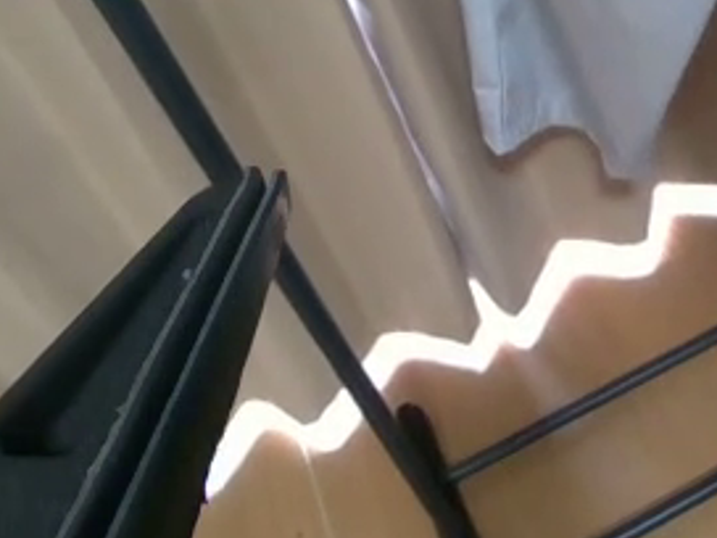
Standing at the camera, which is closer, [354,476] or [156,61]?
[156,61]

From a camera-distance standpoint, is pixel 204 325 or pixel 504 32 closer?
pixel 204 325

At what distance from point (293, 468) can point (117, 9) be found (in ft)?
2.351

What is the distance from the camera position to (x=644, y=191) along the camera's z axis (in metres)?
1.022

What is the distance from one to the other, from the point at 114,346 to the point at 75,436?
0.014 meters

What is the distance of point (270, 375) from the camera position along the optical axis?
1.054 metres

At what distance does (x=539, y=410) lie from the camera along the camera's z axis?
38.82 inches

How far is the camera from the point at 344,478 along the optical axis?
3.430 feet

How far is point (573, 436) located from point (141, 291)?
883 mm

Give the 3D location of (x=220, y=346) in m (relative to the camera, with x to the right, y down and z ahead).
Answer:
(-0.018, 0.011, 0.127)

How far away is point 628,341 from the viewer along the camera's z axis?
0.994 metres

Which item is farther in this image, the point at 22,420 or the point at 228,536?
the point at 228,536

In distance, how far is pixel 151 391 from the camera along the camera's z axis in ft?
0.364

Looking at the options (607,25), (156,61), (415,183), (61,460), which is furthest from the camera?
(415,183)

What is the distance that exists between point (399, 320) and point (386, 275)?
83 millimetres

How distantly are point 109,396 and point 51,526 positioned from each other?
0.060 feet

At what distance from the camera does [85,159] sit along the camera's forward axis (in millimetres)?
827

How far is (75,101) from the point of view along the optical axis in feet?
2.553

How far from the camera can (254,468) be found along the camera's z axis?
111.3 cm

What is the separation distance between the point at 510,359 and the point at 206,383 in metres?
0.951

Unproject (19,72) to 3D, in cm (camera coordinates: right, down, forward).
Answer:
(-27.3, -16.4, 76.7)

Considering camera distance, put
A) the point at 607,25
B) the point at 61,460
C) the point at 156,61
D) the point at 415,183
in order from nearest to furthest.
1. the point at 61,460
2. the point at 156,61
3. the point at 607,25
4. the point at 415,183

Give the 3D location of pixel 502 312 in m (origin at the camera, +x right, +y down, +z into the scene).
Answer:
(0.181, 0.054, 1.071)
